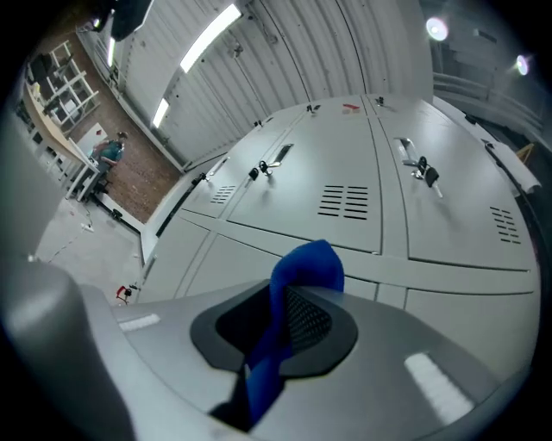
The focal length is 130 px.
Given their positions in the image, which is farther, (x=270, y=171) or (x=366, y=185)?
(x=270, y=171)

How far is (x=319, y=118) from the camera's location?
0.394 m

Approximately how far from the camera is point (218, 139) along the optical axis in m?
2.432

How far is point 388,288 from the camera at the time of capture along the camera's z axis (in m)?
0.095

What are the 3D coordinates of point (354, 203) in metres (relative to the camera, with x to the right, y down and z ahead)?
(0.105, -0.021, 0.162)

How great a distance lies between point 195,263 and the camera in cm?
22.3

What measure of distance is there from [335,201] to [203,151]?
3824mm

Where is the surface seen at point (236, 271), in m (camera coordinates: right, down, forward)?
(-0.060, 0.077, 0.178)

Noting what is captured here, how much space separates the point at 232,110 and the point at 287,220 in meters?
2.552

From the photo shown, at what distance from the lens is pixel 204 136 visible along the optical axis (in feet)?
8.077

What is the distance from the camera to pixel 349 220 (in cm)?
15.3

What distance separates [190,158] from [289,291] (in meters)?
4.680

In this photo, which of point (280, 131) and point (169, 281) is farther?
point (280, 131)

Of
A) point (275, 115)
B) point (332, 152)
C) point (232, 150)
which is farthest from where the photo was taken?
point (275, 115)

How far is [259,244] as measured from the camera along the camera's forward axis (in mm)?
190

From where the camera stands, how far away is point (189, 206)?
0.386m

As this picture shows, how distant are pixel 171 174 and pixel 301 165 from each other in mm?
4751

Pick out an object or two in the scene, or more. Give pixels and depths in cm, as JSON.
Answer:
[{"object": "door panels", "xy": [345, 201], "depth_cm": 17.0}, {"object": "cloth", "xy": [310, 263], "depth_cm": 9.7}]
